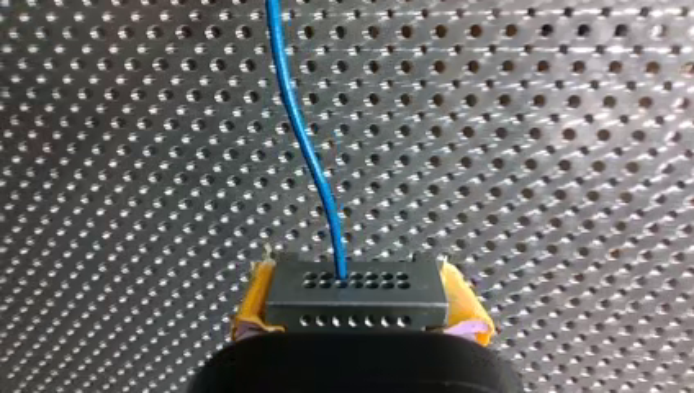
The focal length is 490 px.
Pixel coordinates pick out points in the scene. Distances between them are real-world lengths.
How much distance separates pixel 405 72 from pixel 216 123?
13.1 centimetres

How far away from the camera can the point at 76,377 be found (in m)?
0.462

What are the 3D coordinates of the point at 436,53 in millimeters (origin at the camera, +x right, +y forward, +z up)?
(52, 296, 94)

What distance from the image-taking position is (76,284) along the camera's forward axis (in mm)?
414

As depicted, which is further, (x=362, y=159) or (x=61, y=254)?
(x=61, y=254)

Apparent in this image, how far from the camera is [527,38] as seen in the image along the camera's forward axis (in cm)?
28.6

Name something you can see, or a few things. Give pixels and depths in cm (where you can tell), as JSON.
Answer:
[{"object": "connector", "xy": [356, 289]}, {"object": "counter", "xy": [123, 203], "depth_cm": 37.4}, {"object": "blue cable", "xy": [303, 148]}]

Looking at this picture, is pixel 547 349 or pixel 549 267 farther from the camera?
pixel 547 349

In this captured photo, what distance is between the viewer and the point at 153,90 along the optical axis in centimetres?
33.4

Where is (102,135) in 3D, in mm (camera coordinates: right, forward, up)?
(-176, 353, 54)

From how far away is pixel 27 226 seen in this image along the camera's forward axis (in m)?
0.398

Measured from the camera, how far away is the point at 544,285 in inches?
13.69

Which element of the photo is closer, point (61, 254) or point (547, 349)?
point (547, 349)

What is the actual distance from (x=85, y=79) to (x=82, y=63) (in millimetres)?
11

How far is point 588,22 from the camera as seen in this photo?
0.911 ft

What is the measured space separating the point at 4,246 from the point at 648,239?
1.612 feet

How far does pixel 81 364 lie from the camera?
0.453 m

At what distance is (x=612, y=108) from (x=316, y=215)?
0.656 ft
